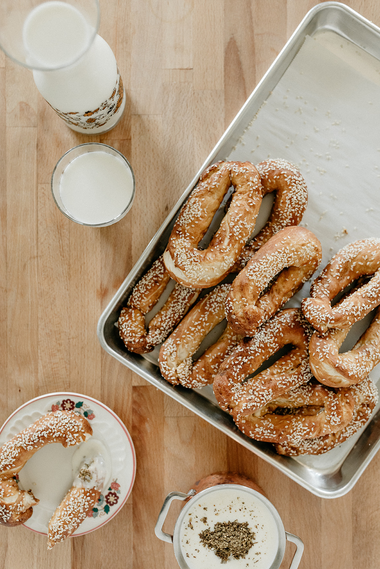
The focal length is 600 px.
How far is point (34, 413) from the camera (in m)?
0.67
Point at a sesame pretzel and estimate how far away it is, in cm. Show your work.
Location: (201, 219)
Opposite edges: (183, 284), (246, 162)
Apparent span = sqrt((246 - 183)^2 + (284 - 162)^2) = 137 px
True span: about 14.1 cm
Distance = focal length * true span / apparent span = 600 * 14.1 / 137 = 61.8 cm
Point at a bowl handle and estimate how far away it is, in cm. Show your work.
Location: (165, 514)
Opposite edges: (157, 537), (179, 492)
Apparent span = sqrt((179 - 157)^2 + (537 - 492)^2) = 50 px
True span: about 5.1 cm
Distance = focal length * true span / apparent span = 600 * 5.1 / 50 = 61.2 cm
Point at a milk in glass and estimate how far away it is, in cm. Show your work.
Location: (96, 187)
Opposite edges: (63, 206), (130, 169)
Apparent span = sqrt((130 - 63)^2 + (206 - 169)^2) = 77 px
True span: about 8.0 cm
Distance = focal length * true span / apparent span = 600 * 8.0 / 77 = 62.3 cm
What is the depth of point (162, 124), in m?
0.67
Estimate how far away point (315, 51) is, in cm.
66.9
